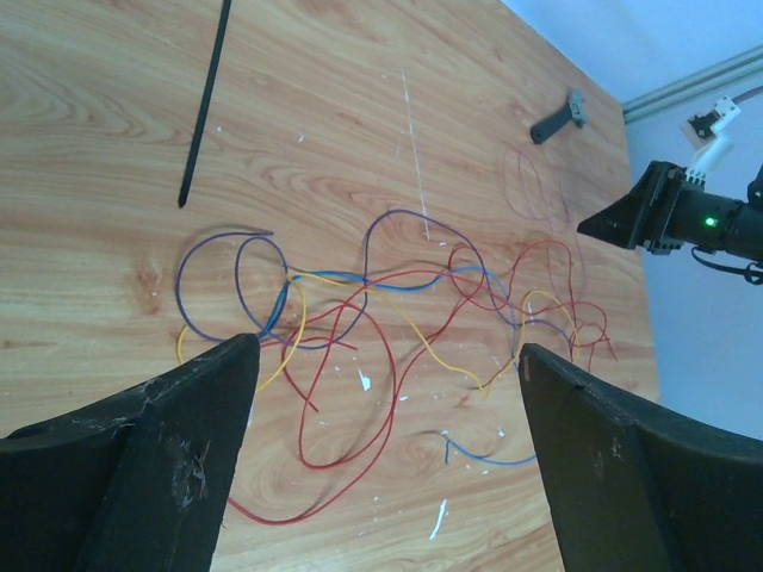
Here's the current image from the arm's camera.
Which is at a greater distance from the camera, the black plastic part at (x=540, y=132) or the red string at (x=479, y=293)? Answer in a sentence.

My answer is the black plastic part.

